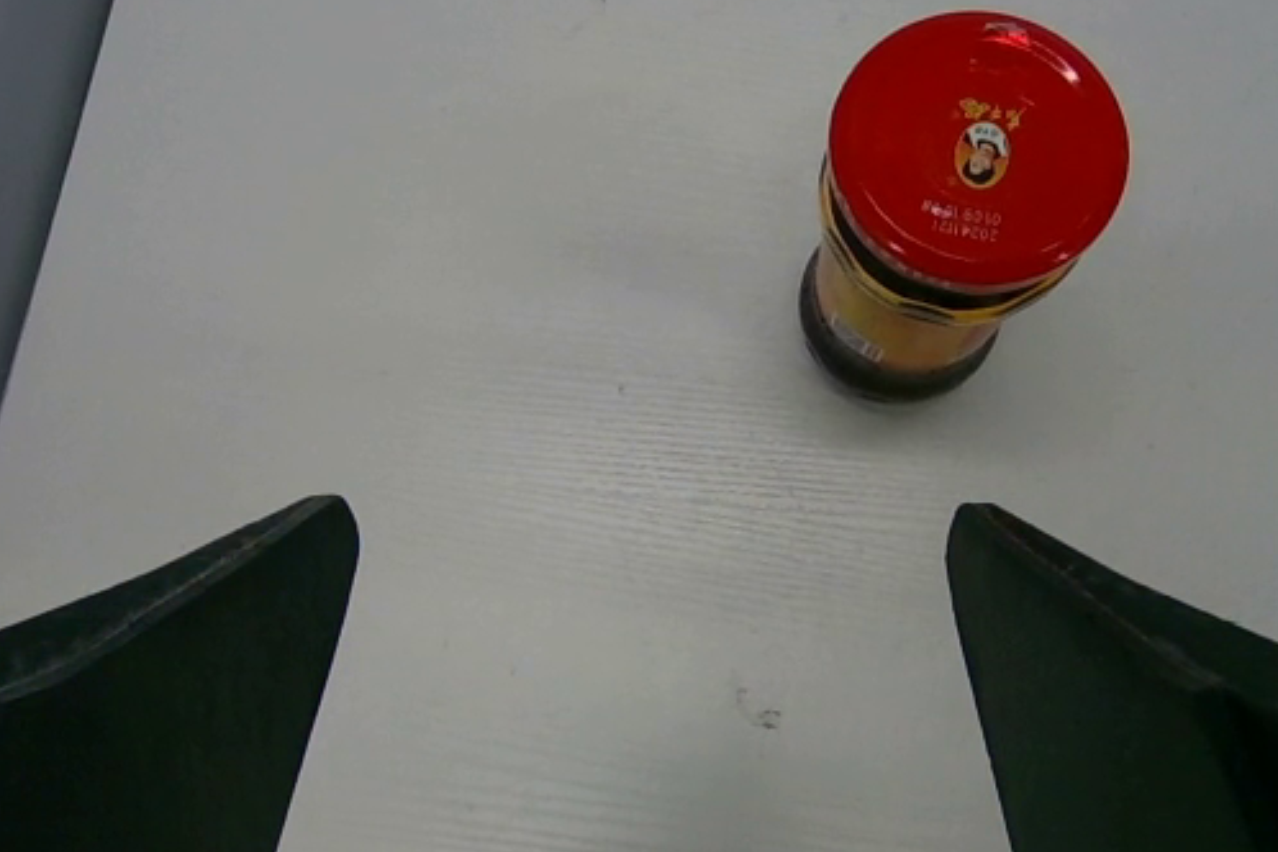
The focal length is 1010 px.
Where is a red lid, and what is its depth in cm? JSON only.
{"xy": [981, 147], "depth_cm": 21.3}
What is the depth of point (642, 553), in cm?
33.3
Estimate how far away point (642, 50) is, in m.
0.37
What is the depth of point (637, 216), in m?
0.36
